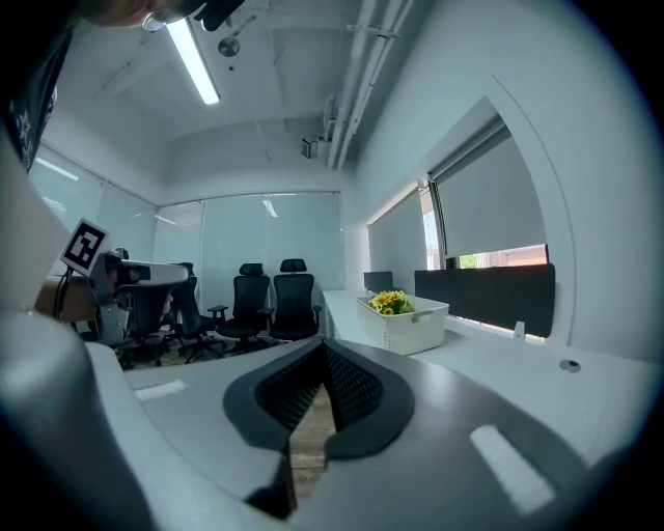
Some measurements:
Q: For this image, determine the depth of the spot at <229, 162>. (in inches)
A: Estimated at 89.2in.
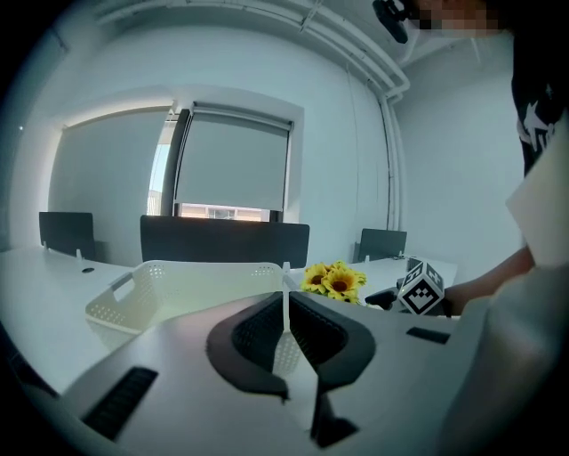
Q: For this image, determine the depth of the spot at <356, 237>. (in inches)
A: Estimated at 37.9in.
